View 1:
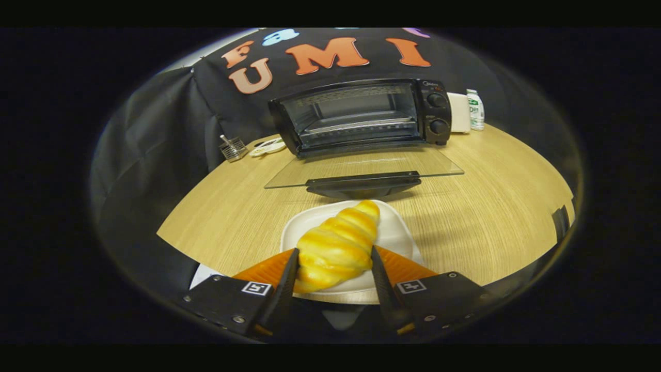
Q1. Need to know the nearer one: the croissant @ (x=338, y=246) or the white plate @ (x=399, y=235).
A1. the croissant

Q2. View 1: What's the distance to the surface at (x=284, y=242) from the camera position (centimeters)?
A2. 19.7 centimetres

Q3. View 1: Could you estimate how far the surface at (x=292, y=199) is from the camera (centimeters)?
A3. 28.8 centimetres

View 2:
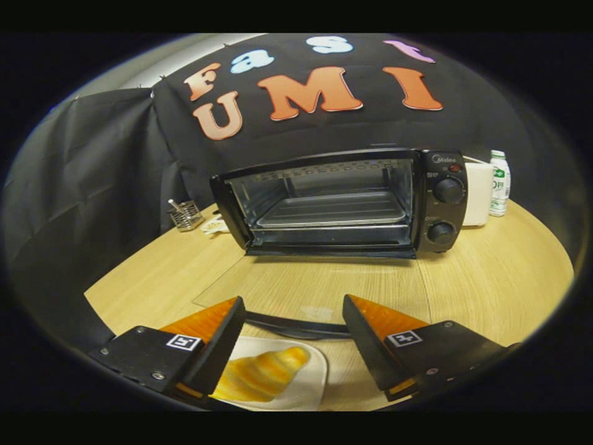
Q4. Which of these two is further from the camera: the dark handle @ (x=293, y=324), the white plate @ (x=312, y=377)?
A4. the dark handle

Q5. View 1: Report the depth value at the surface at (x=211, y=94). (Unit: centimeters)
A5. 63.9 centimetres

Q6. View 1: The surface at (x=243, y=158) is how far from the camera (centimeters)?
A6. 56.3 centimetres

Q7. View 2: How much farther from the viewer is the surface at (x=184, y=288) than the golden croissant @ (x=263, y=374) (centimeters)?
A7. 18.6 centimetres

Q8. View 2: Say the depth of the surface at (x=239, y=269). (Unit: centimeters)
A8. 34.9 centimetres

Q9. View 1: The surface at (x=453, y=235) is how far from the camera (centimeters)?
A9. 16.3 centimetres

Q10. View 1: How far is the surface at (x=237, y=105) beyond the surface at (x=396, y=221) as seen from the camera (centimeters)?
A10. 54.6 centimetres

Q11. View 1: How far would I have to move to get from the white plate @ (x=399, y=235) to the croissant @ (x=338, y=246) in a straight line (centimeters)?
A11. 8.7 centimetres

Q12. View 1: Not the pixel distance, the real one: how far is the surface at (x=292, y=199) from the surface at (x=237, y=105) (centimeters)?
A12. 90.2 centimetres

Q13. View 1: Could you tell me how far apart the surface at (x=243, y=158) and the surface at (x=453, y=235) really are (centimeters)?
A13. 66.5 centimetres

